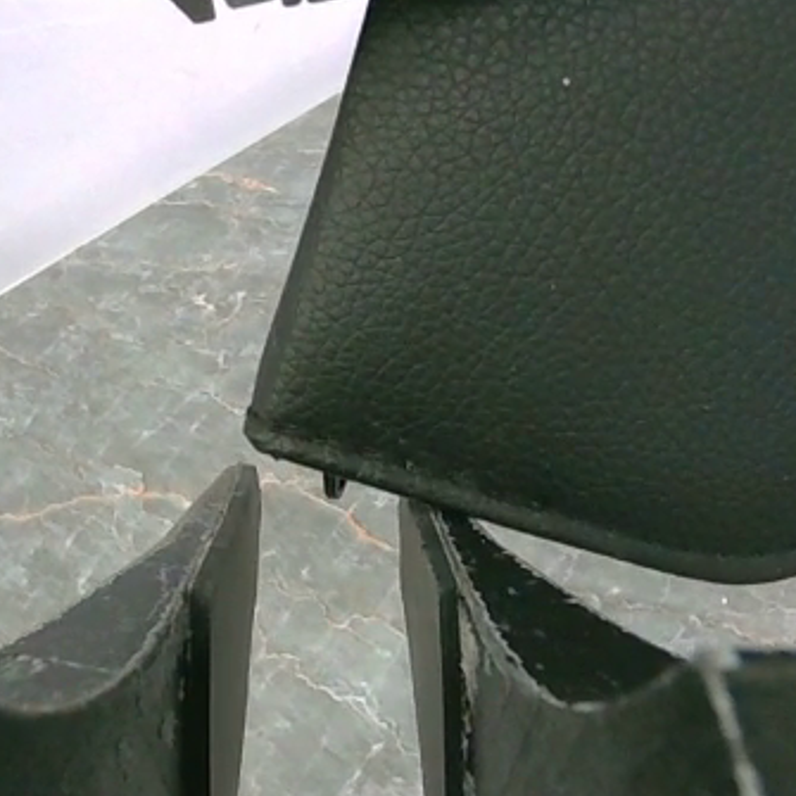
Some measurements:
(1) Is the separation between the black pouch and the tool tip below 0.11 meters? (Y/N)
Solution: Y
